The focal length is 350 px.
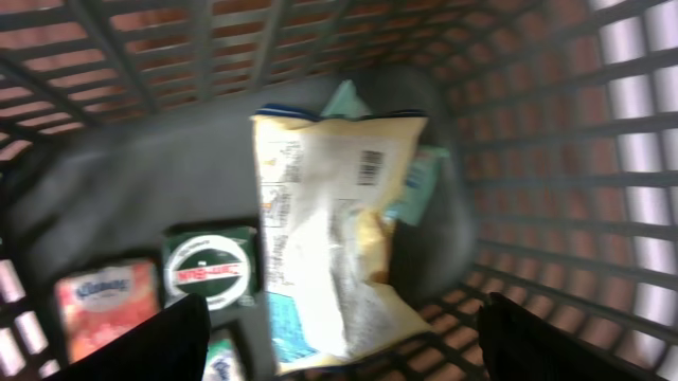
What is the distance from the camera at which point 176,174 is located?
0.26 meters

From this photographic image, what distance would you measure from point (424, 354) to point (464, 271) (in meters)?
0.11

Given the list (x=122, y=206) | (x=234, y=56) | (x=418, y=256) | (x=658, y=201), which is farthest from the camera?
(x=418, y=256)

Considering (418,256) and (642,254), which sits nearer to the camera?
(642,254)

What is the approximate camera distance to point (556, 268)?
0.28 m

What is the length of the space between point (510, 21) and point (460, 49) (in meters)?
0.05

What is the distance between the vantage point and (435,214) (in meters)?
0.35

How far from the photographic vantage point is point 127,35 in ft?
0.45

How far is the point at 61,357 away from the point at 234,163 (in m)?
0.17

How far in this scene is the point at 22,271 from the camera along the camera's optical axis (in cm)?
22.0

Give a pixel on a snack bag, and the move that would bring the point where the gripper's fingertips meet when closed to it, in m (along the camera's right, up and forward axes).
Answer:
[329,233], offset (-0.008, 0.001, 0.172)

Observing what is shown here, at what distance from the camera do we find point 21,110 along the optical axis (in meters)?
0.17

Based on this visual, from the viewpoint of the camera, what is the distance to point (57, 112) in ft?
0.62

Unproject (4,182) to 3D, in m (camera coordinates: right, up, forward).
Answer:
(-0.211, 0.006, 0.214)

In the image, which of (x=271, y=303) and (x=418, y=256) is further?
(x=418, y=256)

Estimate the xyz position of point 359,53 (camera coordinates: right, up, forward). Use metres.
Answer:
(0.014, 0.105, 0.260)

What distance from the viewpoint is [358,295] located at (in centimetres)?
26.2

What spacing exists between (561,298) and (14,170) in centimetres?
40.2
